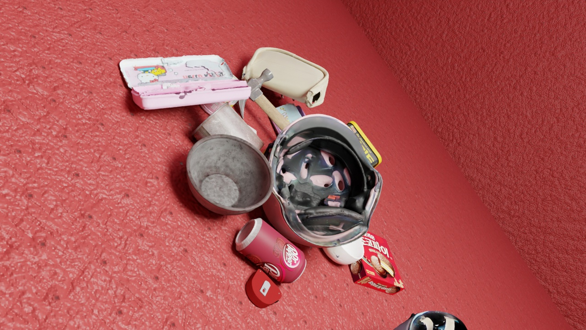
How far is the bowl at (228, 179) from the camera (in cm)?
69.0
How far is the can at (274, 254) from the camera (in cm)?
69.1
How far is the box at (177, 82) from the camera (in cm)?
75.6
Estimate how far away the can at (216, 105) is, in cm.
86.5
